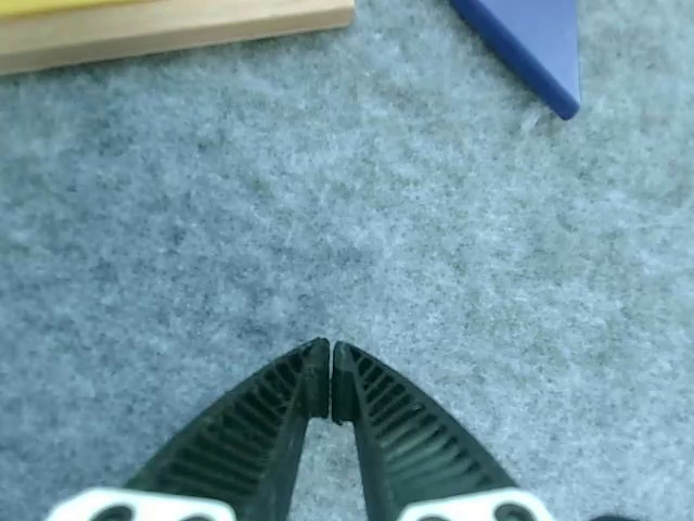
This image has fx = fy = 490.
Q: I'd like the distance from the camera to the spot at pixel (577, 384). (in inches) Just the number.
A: 5.6
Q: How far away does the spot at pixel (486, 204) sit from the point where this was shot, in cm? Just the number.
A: 14.3
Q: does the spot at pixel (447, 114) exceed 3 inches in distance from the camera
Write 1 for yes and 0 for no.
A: 1
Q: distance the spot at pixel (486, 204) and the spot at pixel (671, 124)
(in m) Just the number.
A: 0.068
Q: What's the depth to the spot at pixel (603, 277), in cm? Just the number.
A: 14.6
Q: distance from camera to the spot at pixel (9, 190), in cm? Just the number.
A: 12.5
